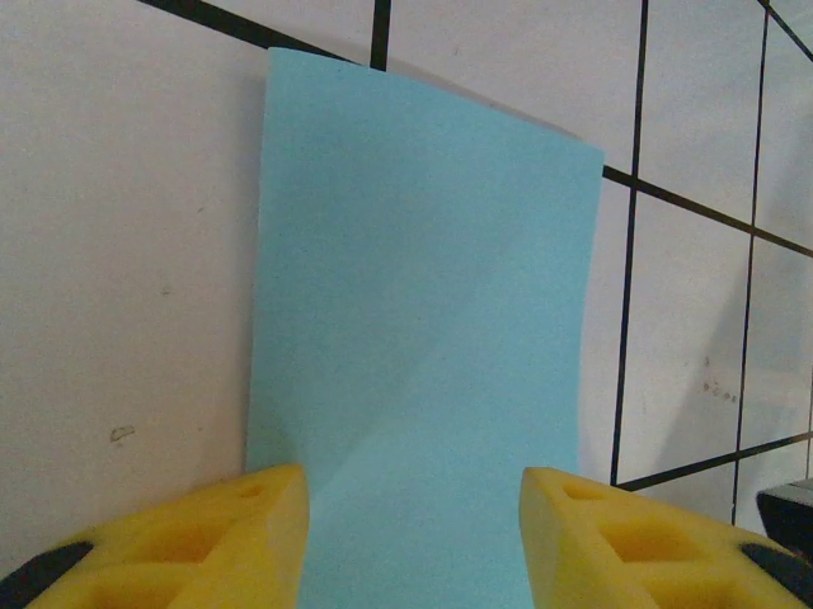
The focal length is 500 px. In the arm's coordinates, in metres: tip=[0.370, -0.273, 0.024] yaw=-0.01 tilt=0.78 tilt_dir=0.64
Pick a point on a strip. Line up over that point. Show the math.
Strip: at (413, 533)
Going straight down, the gripper lands at: (369, 470)
Error right in the image ≈ 0.012 m
Error up in the image ≈ -0.017 m
Image right, in the arm's axes = (cos(yaw), sin(yaw)) = (cos(-0.01), sin(-0.01)) = (1.000, -0.010)
Image up, in the arm's axes = (-sin(yaw), cos(yaw)) = (0.010, 1.000)
Move = error right × image right + error up × image up = 0.012 × (1.000, -0.010) + (-0.017) × (0.010, 1.000) = (0.012, -0.017) m
Goal = tip + move = (0.370, -0.273) + (0.012, -0.017) = (0.382, -0.290) m
Distance to move = √(0.012² + (-0.017)²) = 0.021 m
Lined up to begin with (within 0.02 m)? 0.021 ≥ 0.02, so no
